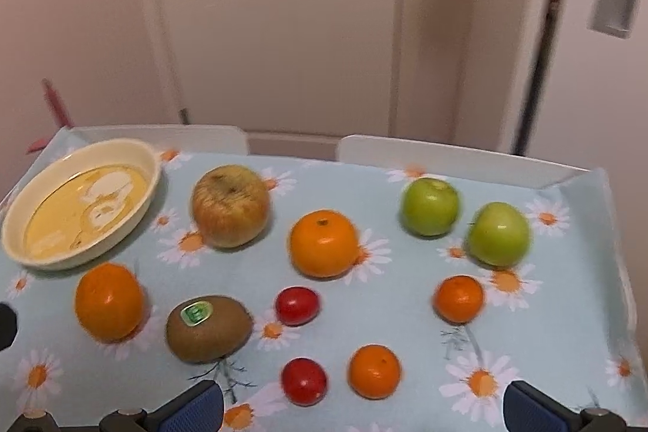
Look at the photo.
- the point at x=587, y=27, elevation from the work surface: 17 cm.
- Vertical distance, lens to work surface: 28 cm.
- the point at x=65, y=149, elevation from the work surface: 3 cm.
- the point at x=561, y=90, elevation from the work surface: 9 cm.
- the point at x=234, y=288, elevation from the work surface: 0 cm.
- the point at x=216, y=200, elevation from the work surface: 6 cm.
